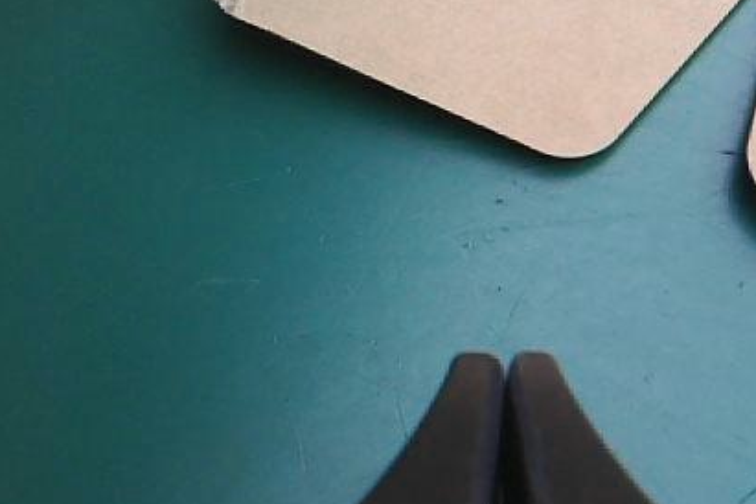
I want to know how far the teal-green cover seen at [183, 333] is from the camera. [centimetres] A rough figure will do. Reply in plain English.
About 23cm.
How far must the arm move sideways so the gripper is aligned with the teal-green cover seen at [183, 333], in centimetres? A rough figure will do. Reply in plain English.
It comes to 8cm left.
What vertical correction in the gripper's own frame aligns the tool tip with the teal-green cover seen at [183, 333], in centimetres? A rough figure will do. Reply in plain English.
The gripper should go 5cm down.
